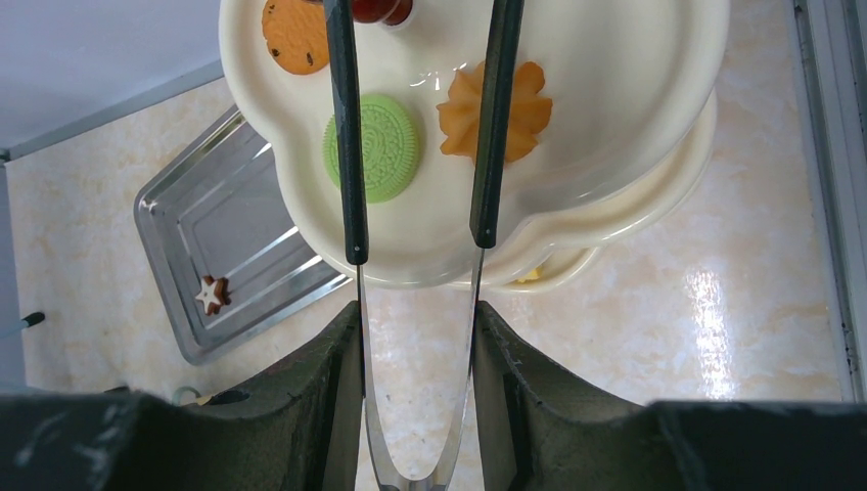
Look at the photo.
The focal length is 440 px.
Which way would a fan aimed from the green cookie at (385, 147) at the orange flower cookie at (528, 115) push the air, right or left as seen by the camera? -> right
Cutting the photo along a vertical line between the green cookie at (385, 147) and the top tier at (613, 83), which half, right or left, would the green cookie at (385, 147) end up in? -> left
